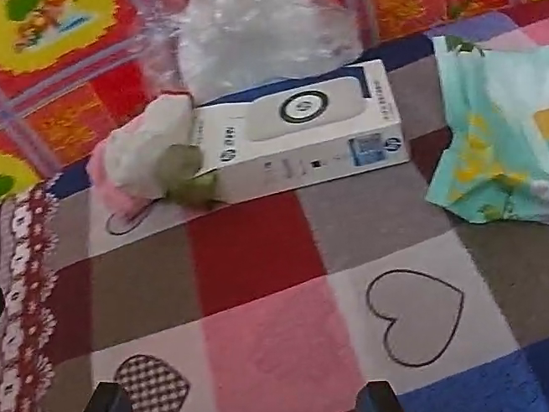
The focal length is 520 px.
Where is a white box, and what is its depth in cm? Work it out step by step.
Location: (292, 134)
Edge pixels: (203, 155), (396, 109)
Apparent size = sqrt((396 - 203)^2 + (155 - 109)^2) = 198 px
Physical size: about 12.3 cm
Distance = focal length * physical size / apparent size = 520 * 12.3 / 198 = 32.3 cm
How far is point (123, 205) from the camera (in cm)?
35.1
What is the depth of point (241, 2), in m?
0.309
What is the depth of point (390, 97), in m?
0.293
